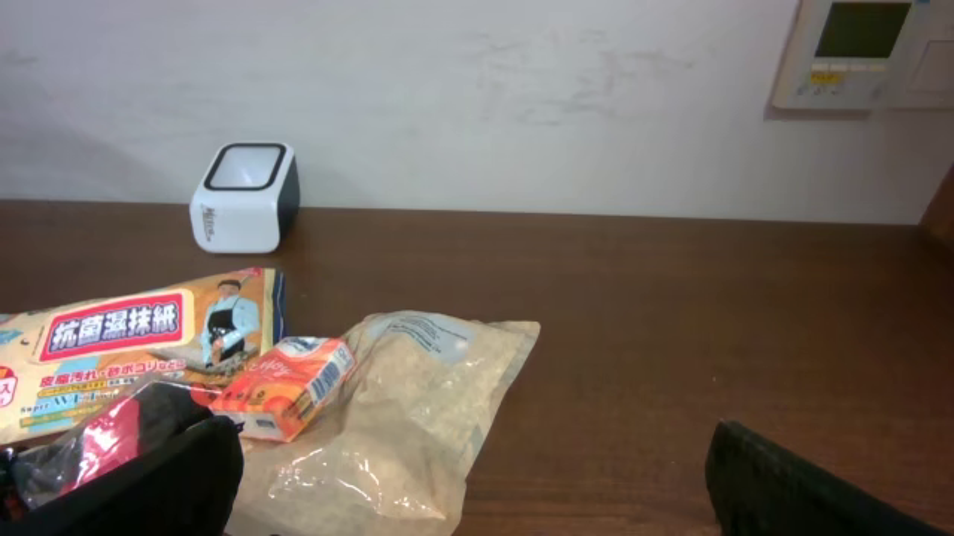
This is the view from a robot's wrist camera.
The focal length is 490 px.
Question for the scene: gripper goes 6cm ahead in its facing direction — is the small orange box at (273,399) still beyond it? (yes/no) yes
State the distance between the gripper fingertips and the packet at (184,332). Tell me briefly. approx 32.0cm
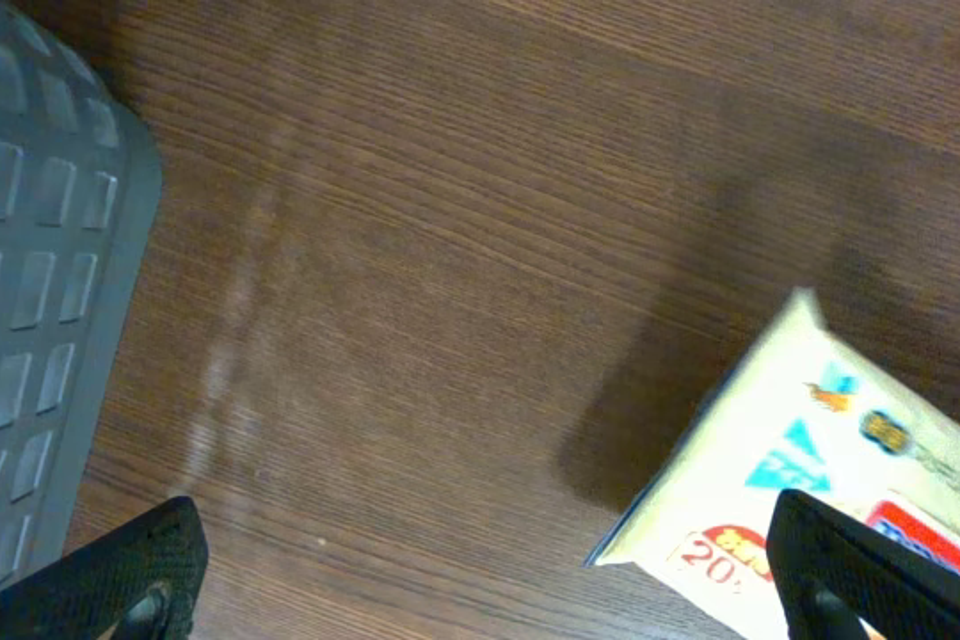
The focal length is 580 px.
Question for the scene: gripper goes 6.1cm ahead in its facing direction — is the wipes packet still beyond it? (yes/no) yes
